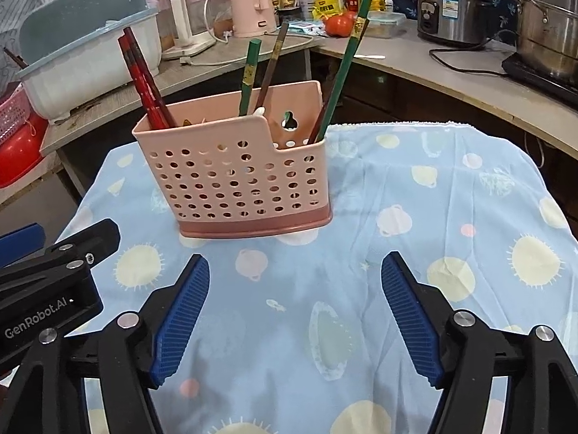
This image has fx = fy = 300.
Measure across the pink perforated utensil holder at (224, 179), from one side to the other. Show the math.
Physical size: about 15.9 cm
Opposite edges: (223, 94), (245, 237)
Apparent size = sqrt((245 - 223)^2 + (237 - 94)^2) = 145 px
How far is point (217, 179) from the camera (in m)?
0.29
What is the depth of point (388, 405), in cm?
17.9
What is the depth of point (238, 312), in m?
0.26
